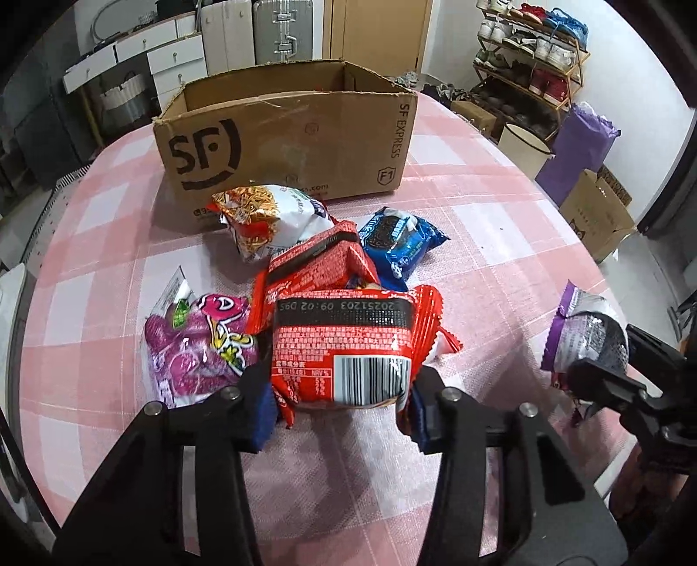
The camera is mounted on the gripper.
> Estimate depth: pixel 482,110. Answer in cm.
159.5cm
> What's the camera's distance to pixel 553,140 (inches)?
47.9in
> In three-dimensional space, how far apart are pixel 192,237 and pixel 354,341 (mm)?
237mm
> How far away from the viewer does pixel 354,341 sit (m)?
0.100m
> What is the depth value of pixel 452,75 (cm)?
213.2cm
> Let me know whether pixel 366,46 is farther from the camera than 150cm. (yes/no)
yes
